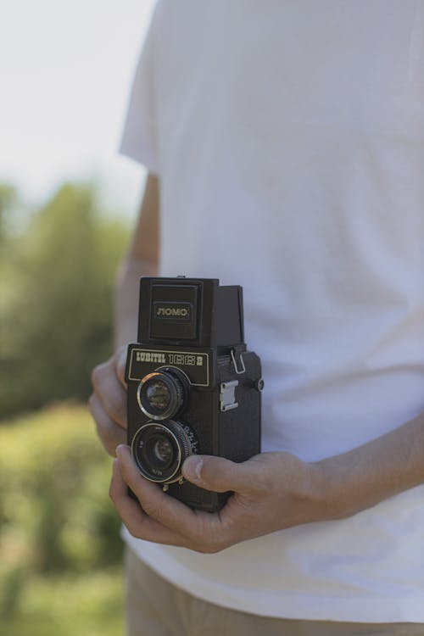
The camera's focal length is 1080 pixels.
Prompt: the depth at the taking lens seen at (163, 449)? (Unit: cm) Format: JSON
Response: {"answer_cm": 75}

Prompt: Give the depth of the spot at pixel (410, 152) relative to the camera. (Unit: cm) Format: JSON
Response: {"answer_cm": 76}

Prompt: What's the distance from my viewpoint to the camera seen at (192, 383)? (Unit: cm) Format: JSON
Response: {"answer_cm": 75}

Prompt: Has the spot at pixel (293, 511) got more than 100 centimetres of space between it and the camera? Format: JSON
Response: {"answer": false}

Prompt: Any idea how far the taking lens seen at (163, 449) is from the camera seen at (192, 383)? (Unit: cm) Format: JSON
Response: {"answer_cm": 5}

Prompt: How far would I have to move to get from the spot at pixel (293, 511) to the spot at pixel (410, 152) in a straight line? (Unit: cm) Format: JSON
Response: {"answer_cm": 26}

Prompt: Let me check the distance from the spot at pixel (265, 521) to the spot at pixel (159, 292). (Unit: cm) Format: JSON
Response: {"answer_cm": 18}

Prompt: Say the depth of the spot at pixel (265, 521). (Unit: cm) Format: JSON
Response: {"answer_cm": 72}

